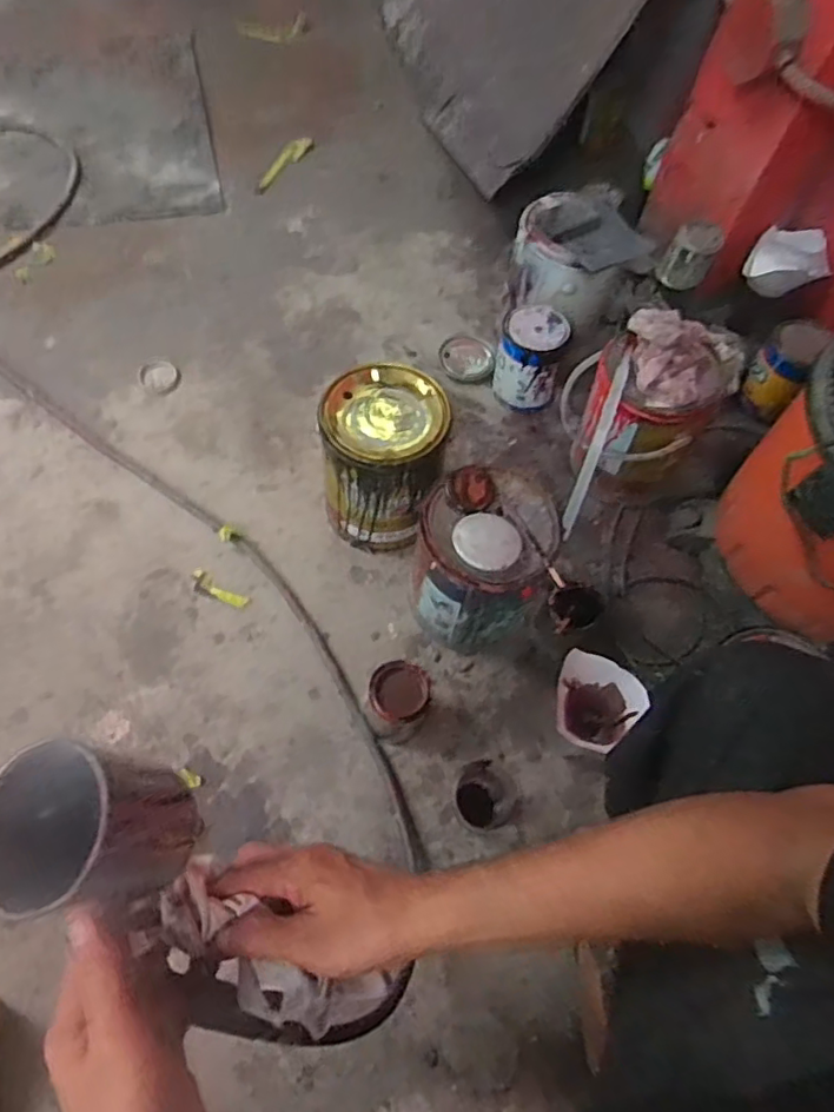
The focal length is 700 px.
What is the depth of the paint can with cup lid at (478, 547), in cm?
86.6
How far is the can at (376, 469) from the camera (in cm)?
92.9
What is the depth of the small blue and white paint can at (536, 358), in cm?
108.0
